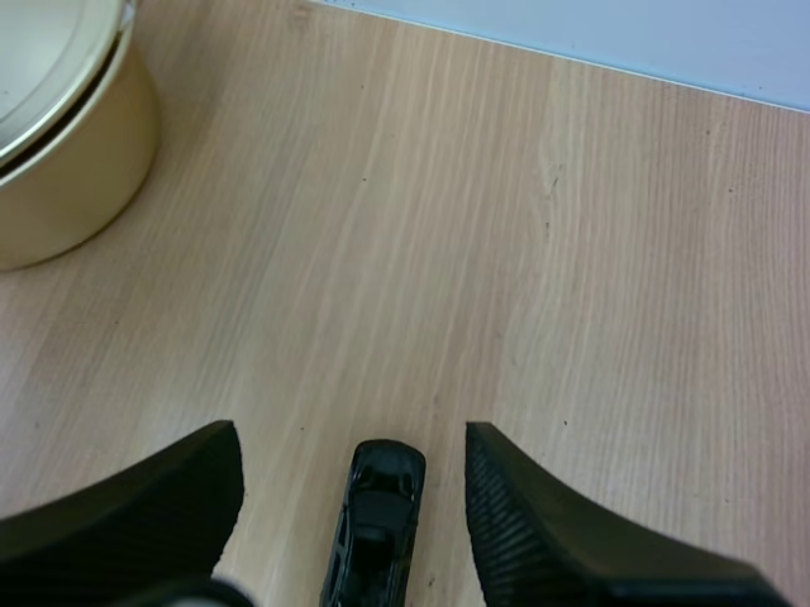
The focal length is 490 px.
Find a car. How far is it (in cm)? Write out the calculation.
Location: (373, 519)
Edges: (338, 520), (414, 533)
Size in pixels = sqrt((414 - 338)^2 + (533 - 520)^2) = 77 px
Physical size: about 2.6 cm
Distance = focal length * physical size / size in pixels = 490 * 2.6 / 77 = 16.5 cm
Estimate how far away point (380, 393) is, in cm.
19.7
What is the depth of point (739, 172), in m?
0.235
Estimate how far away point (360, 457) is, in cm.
17.4
